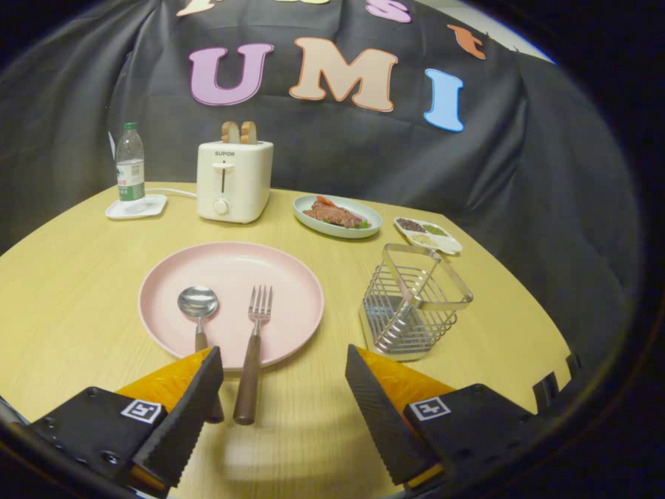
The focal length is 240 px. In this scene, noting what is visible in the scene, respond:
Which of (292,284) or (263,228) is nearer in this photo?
(292,284)

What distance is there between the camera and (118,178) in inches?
12.87

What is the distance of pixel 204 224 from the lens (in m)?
0.400

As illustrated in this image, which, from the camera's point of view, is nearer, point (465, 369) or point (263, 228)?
point (465, 369)

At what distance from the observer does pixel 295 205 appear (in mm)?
515

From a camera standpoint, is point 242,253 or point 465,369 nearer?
point 465,369

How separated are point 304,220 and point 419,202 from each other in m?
0.567

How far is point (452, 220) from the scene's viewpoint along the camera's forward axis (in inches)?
36.13

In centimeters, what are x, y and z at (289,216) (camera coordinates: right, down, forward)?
(-9.2, -8.3, 51.6)

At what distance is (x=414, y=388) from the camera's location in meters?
0.091

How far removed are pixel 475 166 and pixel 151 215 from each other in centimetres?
105.6

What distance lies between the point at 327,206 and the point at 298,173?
12.39 inches

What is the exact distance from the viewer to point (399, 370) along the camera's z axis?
10.9 centimetres

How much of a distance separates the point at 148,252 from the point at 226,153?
222 millimetres

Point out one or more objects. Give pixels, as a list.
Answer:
- wooden table (53, 306)

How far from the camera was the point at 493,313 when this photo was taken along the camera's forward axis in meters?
0.342

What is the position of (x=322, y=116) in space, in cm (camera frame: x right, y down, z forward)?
(-1.3, -49.4, 68.3)

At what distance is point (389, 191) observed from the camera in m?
0.838
